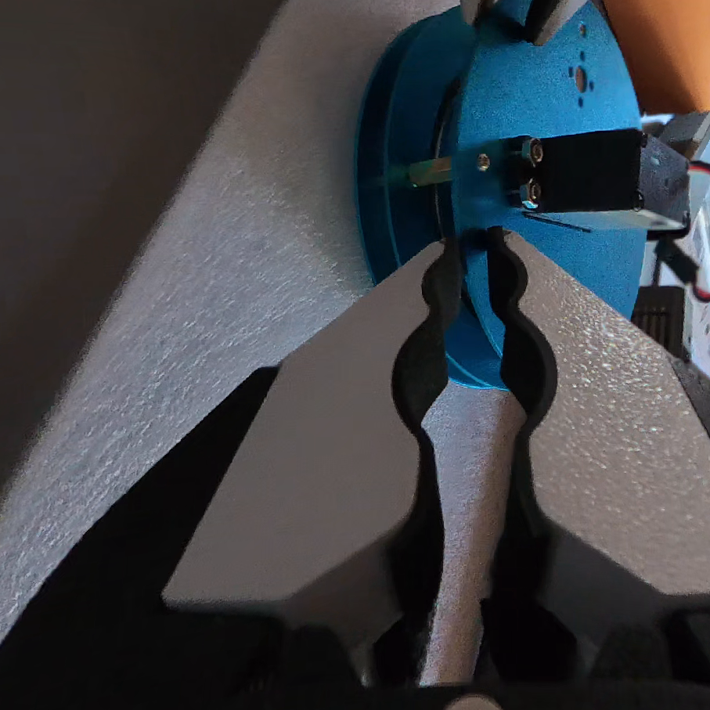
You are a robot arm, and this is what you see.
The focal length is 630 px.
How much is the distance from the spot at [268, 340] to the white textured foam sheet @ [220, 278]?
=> roughly 2 centimeters
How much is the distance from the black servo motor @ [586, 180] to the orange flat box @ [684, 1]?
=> roughly 27 centimeters
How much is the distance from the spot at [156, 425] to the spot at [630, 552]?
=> roughly 9 centimeters
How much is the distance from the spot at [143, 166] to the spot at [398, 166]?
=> roughly 6 centimeters
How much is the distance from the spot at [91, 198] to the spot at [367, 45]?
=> roughly 9 centimeters
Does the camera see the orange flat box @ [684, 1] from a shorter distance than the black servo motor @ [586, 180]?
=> no
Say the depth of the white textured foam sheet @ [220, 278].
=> roughly 14 centimeters
